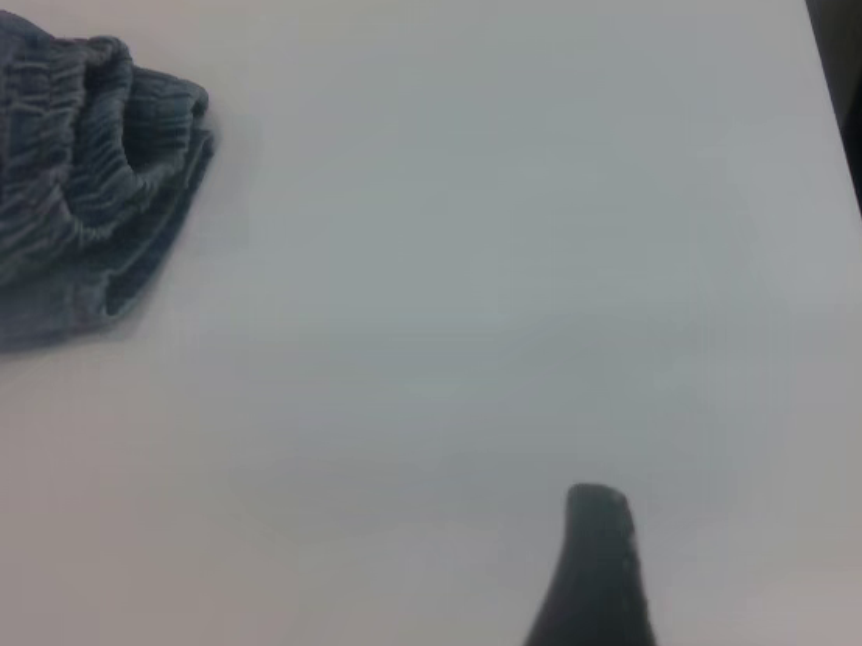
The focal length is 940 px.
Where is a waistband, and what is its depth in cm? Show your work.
Position in the image: (77, 148)
Edge pixels: (107, 36), (107, 327)
Size in the image = 327 - 36 = 291 px
Actual size ≈ 14.5 cm
Depth = focal length × actual size / size in the image = 940 × 14.5 / 291 = 46.8 cm
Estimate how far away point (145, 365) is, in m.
0.45
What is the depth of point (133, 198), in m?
0.45
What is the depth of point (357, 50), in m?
0.57
